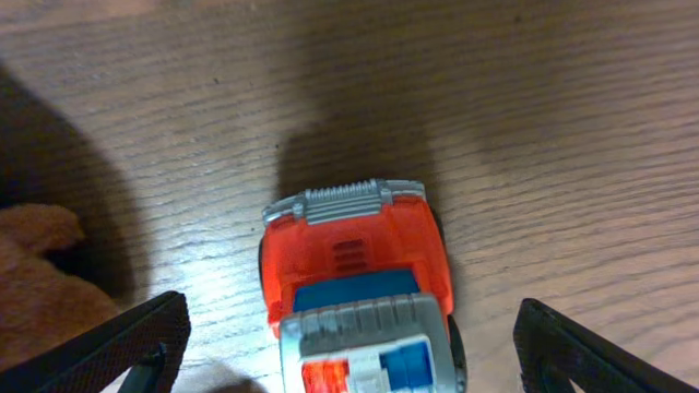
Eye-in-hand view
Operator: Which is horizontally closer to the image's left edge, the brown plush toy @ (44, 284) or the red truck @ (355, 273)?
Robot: The brown plush toy
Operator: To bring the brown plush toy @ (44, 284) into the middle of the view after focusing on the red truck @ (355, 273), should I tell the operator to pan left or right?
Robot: Left
